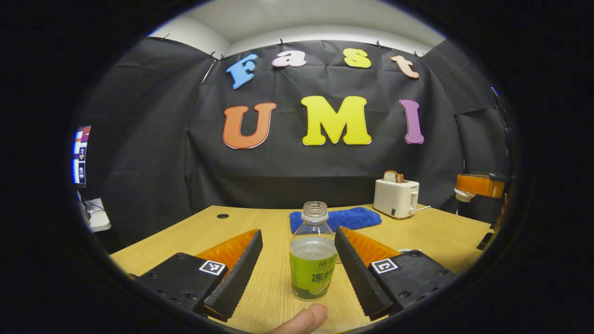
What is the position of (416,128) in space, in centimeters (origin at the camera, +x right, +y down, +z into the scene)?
(62.3, -24.4, 56.2)

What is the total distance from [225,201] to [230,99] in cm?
57.7

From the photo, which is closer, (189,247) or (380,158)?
(189,247)

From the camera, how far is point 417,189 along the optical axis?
0.395 m

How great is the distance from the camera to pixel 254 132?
23.88 inches

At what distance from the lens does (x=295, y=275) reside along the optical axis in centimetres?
12.5

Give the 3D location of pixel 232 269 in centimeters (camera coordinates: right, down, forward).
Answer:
(-4.3, 7.5, 7.0)

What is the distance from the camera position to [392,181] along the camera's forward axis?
490 millimetres

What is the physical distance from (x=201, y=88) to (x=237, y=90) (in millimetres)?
269

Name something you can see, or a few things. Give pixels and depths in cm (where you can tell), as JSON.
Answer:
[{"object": "white toaster", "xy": [396, 198], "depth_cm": 42.6}, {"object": "uncapped water bottle", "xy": [311, 262]}, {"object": "blue towel", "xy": [343, 218], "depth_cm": 44.1}, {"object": "monitor", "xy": [79, 155]}, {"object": "wooden table", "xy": [204, 230], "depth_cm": 34.3}]

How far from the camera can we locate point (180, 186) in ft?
1.789

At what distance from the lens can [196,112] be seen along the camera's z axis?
606 mm

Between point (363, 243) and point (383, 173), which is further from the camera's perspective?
point (383, 173)

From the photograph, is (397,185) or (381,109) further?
(381,109)

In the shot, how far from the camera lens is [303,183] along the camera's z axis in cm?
59.2

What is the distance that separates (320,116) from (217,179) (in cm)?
55.5

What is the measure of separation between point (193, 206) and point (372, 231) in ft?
2.517

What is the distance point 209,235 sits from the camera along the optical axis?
318 millimetres
